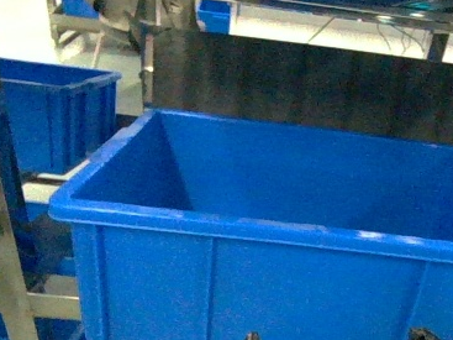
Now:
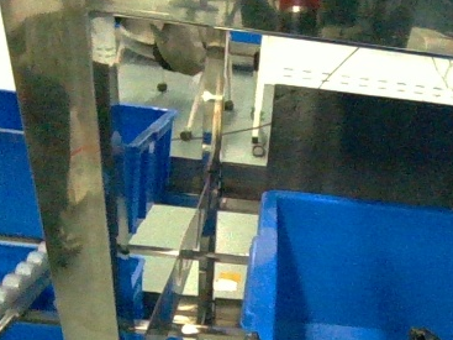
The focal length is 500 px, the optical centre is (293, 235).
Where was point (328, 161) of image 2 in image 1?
[199, 85]
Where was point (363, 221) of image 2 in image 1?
[228, 133]
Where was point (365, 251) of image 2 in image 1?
[233, 158]
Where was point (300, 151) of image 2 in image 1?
[177, 77]
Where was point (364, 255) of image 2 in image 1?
[232, 161]
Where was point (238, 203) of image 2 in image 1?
hidden
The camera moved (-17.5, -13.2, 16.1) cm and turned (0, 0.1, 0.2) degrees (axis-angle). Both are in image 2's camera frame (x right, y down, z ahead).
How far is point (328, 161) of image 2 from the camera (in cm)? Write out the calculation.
Match in image 1: (199, 85)
Lens distortion: small
Corrected for the turn = (199, 85) rotated by (0, -0.1, -0.2) degrees = (198, 85)
Parallax in x = 198 - 328 = -130 px
Pixels from centre = 198 - 293 = -95 px
Depth = (focal length × move right - pixels from centre × move ahead) / parallax = (500 × (-17.5) - (-95) × 16.1) / (-130) = (-8750 - (-1529.5)) / (-130) = -7220.5 / (-130) = 55.5 cm
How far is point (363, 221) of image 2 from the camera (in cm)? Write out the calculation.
Match in image 1: (228, 133)
Lens distortion: small
Corrected for the turn = (228, 133) rotated by (0, -0.1, -0.2) degrees = (227, 133)
Parallax in x = 227 - 363 = -136 px
Pixels from centre = 227 - 293 = -66 px
Depth = (focal length × move right - pixels from centre × move ahead) / parallax = (500 × (-17.5) - (-66) × 16.1) / (-136) = (-8750 - (-1062.6)) / (-136) = -7687.4 / (-136) = 56.5 cm
